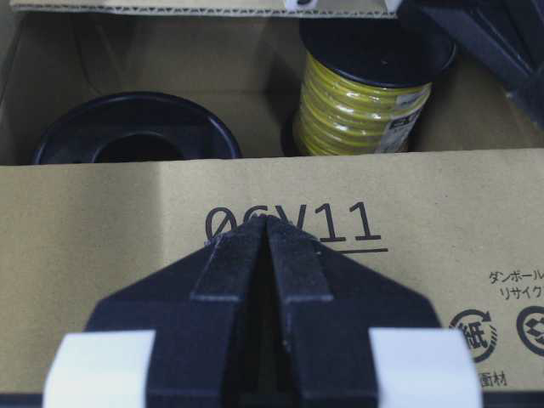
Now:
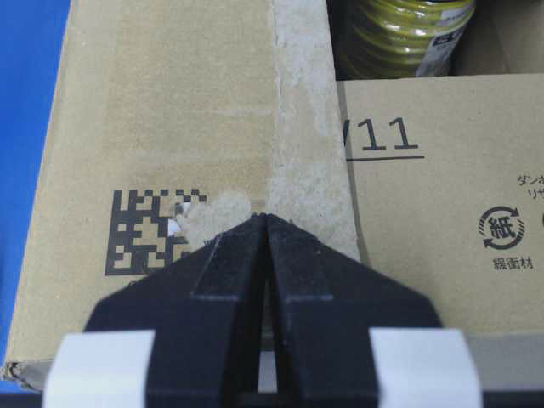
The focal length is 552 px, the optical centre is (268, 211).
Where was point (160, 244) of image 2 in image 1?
hidden
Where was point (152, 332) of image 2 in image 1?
on the gripper
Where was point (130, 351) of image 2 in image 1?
on the gripper
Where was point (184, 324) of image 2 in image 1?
on the gripper
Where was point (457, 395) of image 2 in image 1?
on the gripper
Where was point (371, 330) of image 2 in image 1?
on the gripper
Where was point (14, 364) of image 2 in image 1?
out of view
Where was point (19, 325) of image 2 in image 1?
out of view
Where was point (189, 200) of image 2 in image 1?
hidden
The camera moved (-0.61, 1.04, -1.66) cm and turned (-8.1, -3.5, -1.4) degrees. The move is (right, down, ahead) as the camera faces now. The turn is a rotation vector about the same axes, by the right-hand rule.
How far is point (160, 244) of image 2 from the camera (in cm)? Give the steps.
Match in image 1: hidden, so can't triangulate
Depth ≈ 14.6 cm
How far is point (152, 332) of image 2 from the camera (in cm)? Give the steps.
Match in image 1: it moves with the camera, so can't triangulate
Depth ≈ 8.5 cm
